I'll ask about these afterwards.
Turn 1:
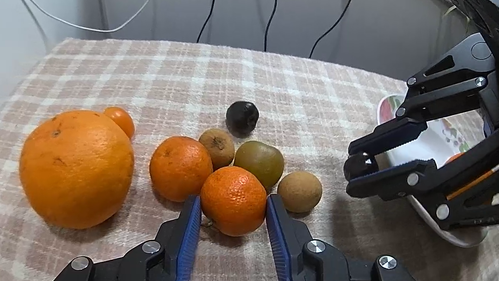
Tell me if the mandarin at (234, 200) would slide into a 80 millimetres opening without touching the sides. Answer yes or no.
Yes.
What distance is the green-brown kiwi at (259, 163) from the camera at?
150 millimetres, roughly.
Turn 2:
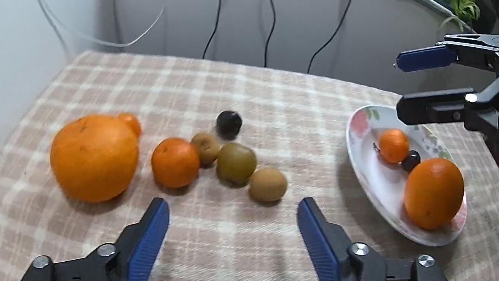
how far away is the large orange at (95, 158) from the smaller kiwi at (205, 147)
That's roughly 91 millimetres.
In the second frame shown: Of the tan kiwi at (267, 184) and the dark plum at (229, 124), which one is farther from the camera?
The dark plum, it's more distant.
